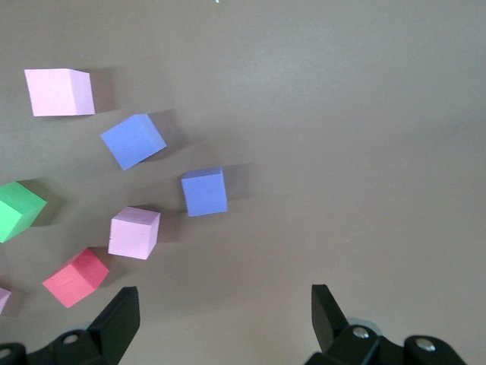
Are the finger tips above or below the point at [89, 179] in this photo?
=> In the photo, the finger tips are below the point at [89, 179].
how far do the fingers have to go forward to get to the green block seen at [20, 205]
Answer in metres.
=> Still 0.295 m.
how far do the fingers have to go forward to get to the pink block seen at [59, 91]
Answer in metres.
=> Still 0.259 m.
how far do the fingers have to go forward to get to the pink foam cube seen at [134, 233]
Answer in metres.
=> Still 0.290 m.
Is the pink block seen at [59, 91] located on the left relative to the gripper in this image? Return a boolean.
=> True
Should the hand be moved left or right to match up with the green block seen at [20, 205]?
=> Left, that's it.
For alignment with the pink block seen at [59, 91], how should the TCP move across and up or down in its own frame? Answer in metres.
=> In the gripper frame, pointing the fingers straight at the pink block seen at [59, 91] calls for a shift of 0.242 m to the left and 0.158 m up.
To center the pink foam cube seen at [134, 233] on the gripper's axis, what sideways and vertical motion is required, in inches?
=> The alignment correction needed for the pink foam cube seen at [134, 233] in the end effector's frame is 6.3 in to the left and 2.0 in down.
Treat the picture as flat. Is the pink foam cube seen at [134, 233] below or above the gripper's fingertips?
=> The pink foam cube seen at [134, 233] appears above the gripper's fingertips in the picture.
